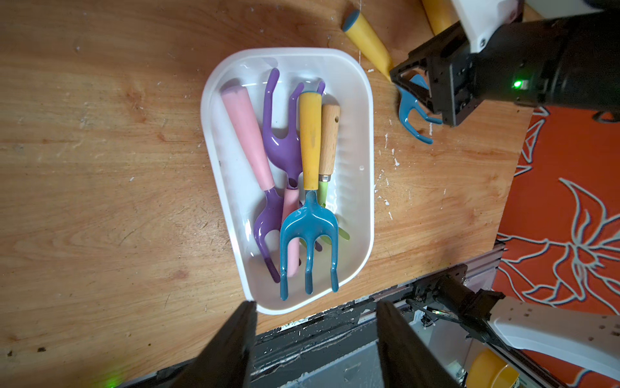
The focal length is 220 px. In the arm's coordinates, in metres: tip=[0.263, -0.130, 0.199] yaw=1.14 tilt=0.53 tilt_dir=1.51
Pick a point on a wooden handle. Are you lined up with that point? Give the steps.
Wooden handle: pixel (330, 113)
Where the gripper would land: (236, 193)
Error right in the image ~ 0.108 m
Error up in the image ~ 0.081 m
Image right, in the arm's axes = (cos(yaw), sin(yaw)) = (cos(1.14), sin(1.14)) = (0.418, 0.909)
Image up, in the arm's axes = (-sin(yaw), cos(yaw)) = (-0.909, 0.418)
Move = error right * image right + error up * image up = 0.108 * (0.418, 0.909) + 0.081 * (-0.909, 0.418) = (-0.028, 0.132) m
Goal = tip + move = (0.263, -0.130) + (-0.028, 0.132) = (0.235, 0.002) m
Length of the move = sqrt((-0.028)**2 + 0.132**2) = 0.135 m
Lined up (within 0.02 m)? 0.135 >= 0.02, so no
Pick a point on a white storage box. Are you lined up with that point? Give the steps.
White storage box: pixel (304, 65)
Where the gripper would land: (236, 193)
Error right in the image ~ 0.069 m
Error up in the image ~ 0.123 m
Image right, in the arm's axes = (cos(yaw), sin(yaw)) = (cos(1.14), sin(1.14)) = (0.418, 0.909)
Image up, in the arm's axes = (-sin(yaw), cos(yaw)) = (-0.909, 0.418)
Move = error right * image right + error up * image up = 0.069 * (0.418, 0.909) + 0.123 * (-0.909, 0.418) = (-0.083, 0.114) m
Goal = tip + move = (0.263, -0.130) + (-0.083, 0.114) = (0.180, -0.016) m
Length of the move = sqrt((-0.083)**2 + 0.114**2) = 0.141 m
Lined up (within 0.02 m)? 0.141 >= 0.02, so no
